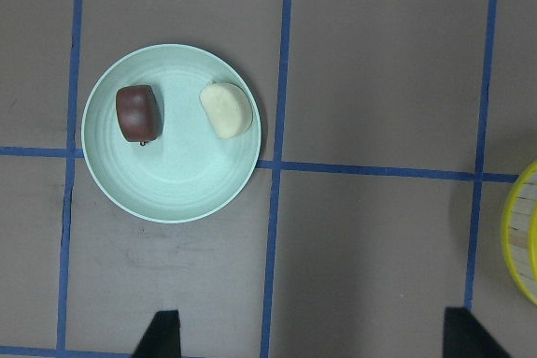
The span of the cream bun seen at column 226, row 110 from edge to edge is 2.0 in.
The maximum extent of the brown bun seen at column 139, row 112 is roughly 2.7 in.
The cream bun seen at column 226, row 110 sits 18.4 in from the camera.
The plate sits 20.0 in from the camera.
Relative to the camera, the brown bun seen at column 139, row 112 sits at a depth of 18.3 in.
